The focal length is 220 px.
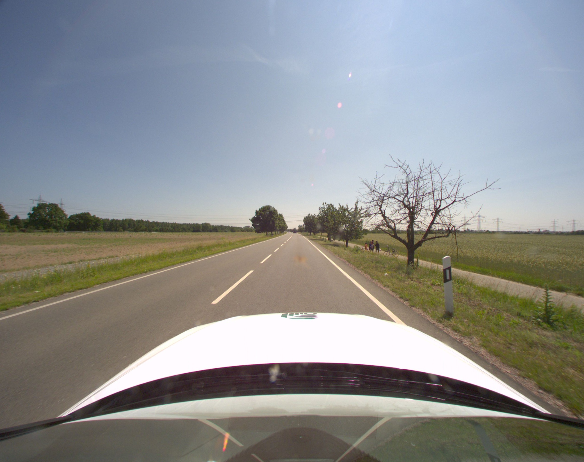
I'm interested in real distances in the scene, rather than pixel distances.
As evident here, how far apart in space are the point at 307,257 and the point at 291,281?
19.9ft

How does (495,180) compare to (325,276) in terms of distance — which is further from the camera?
(495,180)

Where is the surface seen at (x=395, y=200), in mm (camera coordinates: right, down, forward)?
(4616, -1348, 10192)

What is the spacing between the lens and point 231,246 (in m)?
24.0

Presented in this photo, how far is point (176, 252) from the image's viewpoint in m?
15.1

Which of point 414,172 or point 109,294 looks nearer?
point 109,294

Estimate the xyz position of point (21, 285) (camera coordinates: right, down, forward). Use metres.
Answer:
(-8.08, 1.62, 6.45)

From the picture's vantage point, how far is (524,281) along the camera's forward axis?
36.3ft

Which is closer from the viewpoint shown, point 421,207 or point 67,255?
point 421,207

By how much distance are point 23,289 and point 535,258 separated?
74.9 feet

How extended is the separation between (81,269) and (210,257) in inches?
223

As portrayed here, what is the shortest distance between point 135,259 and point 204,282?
282 inches

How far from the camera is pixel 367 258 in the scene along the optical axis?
12.1 metres

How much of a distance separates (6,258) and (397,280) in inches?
1163

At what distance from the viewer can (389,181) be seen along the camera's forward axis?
10784 millimetres

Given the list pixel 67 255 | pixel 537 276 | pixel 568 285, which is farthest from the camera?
pixel 67 255

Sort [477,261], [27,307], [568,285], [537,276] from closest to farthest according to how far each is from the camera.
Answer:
[27,307] → [568,285] → [537,276] → [477,261]

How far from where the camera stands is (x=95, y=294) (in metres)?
5.41

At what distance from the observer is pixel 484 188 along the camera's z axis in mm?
9351

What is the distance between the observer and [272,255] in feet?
46.3

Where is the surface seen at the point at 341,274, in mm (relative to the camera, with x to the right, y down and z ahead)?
(1590, 1532, 7595)

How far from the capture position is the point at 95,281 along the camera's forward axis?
6768 mm

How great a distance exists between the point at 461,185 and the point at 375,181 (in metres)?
3.81
